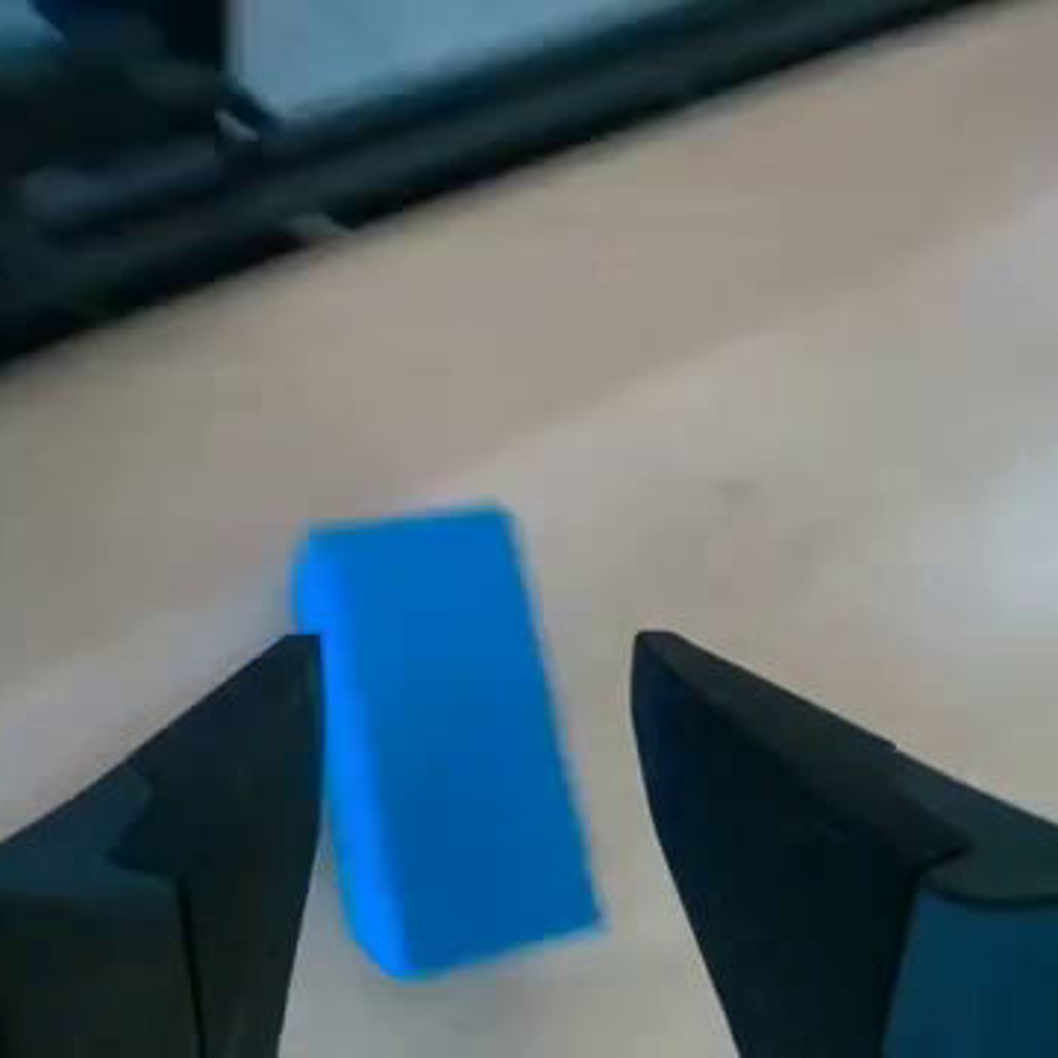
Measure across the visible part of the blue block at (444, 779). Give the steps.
Real size ≈ 5.4 cm
Edge pixels: (391, 522), (482, 959)
Size in pixels = √((482 - 391)² + (959 - 522)²) = 446 px
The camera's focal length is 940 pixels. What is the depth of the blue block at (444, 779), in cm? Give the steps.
Depth = focal length × real size / size in pixels = 940 × 5.4 / 446 = 11.4 cm
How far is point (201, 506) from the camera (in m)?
0.156
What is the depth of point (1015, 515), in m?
0.193
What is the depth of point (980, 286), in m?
0.208
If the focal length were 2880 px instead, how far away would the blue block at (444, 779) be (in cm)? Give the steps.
Depth = focal length × real size / size in pixels = 2880 × 5.4 / 446 = 34.9 cm
